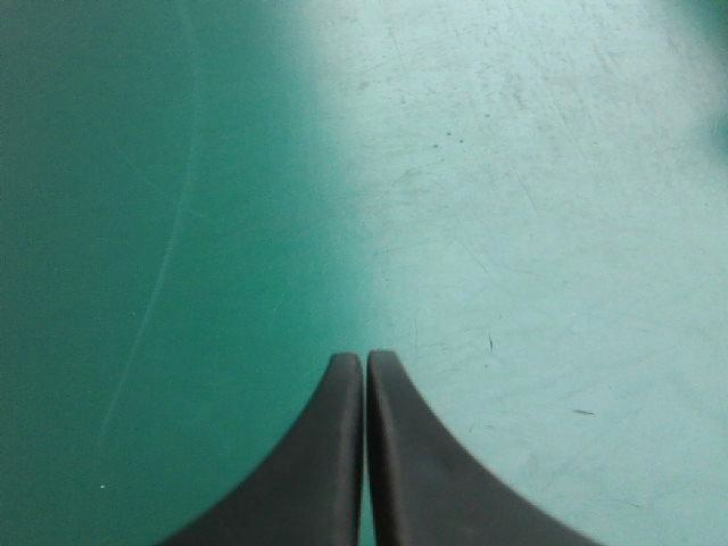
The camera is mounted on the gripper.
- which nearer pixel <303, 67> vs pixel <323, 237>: pixel <323, 237>
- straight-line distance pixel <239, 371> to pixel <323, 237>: 0.09 meters
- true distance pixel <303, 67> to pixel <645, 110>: 0.23 meters
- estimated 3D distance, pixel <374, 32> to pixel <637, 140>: 0.20 meters
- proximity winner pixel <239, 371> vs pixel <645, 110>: pixel <239, 371>
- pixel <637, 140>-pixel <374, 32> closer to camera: pixel <637, 140>
